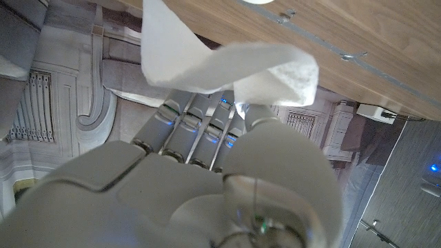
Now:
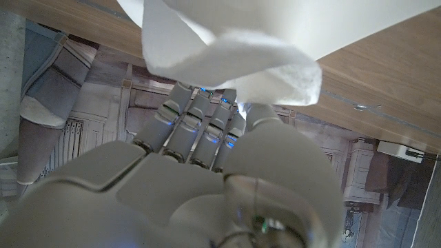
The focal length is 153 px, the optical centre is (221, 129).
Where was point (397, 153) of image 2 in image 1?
[373, 115]
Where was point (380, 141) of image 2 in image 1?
[361, 104]
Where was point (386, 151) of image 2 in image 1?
[365, 113]
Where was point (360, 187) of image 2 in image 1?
[336, 147]
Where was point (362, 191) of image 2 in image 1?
[337, 150]
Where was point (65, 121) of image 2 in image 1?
[27, 72]
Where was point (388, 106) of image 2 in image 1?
[373, 53]
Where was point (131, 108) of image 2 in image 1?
[105, 60]
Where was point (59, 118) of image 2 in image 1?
[19, 68]
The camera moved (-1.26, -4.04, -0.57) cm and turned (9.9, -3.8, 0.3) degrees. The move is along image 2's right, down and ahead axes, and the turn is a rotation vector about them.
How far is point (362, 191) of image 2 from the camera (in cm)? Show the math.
Same point in image 1: (337, 150)
Lens distortion: small, but non-square pixels can throw off triangulation
Depth ~ 69.1 cm
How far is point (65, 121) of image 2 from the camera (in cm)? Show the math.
Same point in image 1: (27, 72)
Lens distortion: small, but non-square pixels can throw off triangulation
Depth ~ 46.6 cm
